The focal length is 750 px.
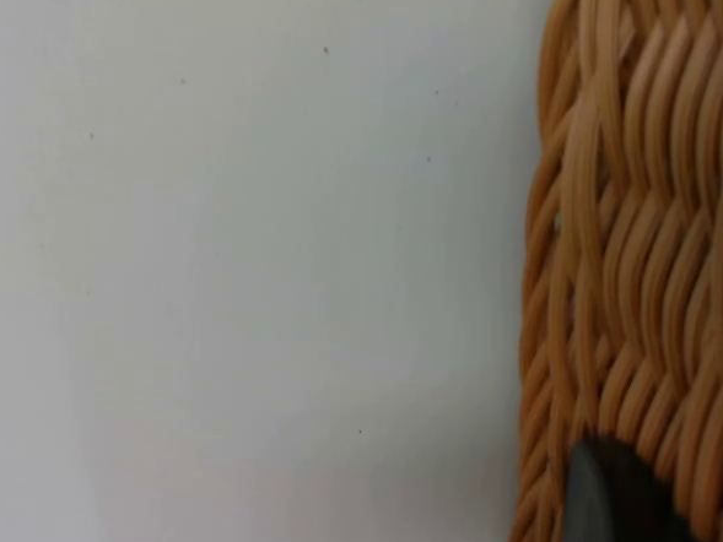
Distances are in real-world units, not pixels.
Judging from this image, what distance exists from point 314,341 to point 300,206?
35 millimetres

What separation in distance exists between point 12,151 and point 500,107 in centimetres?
10.9

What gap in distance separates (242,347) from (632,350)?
91 millimetres

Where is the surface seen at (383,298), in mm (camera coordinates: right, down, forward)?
(6, 7, 189)

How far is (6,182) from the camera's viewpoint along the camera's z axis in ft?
0.471

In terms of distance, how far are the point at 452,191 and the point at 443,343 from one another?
0.042m

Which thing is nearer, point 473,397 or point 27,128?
point 27,128

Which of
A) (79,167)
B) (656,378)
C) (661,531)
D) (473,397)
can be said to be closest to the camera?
(661,531)

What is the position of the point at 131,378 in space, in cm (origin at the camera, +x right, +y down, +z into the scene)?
(-5.0, 2.3, 16.5)

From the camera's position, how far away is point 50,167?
14.7cm

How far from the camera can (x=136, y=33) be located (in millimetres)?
146

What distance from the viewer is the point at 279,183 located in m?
0.166

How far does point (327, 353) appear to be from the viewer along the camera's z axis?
186 mm

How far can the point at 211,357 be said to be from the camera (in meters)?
0.173

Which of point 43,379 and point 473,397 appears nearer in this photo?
point 43,379

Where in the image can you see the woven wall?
(638,213)

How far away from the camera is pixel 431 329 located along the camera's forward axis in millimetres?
198

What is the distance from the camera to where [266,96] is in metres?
0.157
